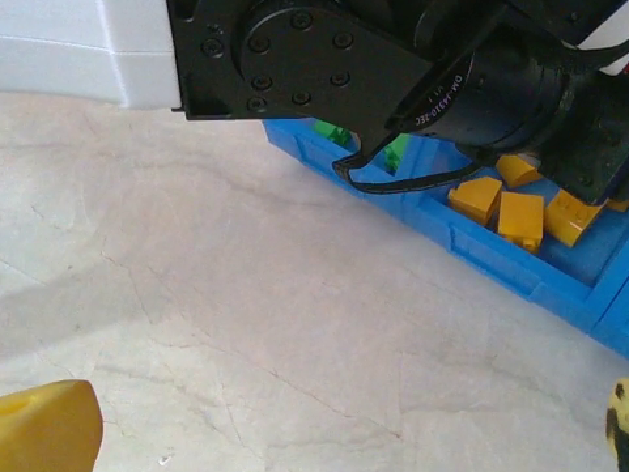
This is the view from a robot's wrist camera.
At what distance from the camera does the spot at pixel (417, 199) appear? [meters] 0.370 meters
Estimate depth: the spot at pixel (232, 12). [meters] 0.138 meters
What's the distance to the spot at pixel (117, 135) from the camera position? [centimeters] 54.3 centimeters
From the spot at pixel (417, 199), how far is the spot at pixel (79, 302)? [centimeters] 29.2 centimeters
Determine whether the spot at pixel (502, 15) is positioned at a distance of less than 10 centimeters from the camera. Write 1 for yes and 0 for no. 0
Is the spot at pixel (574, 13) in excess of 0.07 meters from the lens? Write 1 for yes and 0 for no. 1
